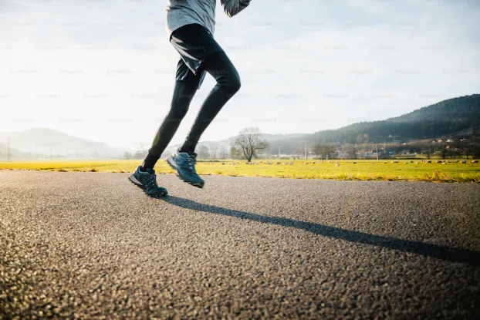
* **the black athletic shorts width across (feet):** 1
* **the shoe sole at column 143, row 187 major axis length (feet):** 1
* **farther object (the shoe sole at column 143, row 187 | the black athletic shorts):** shoe sole
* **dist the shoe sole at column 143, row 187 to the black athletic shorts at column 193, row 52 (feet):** 3
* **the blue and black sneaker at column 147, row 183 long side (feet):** 1
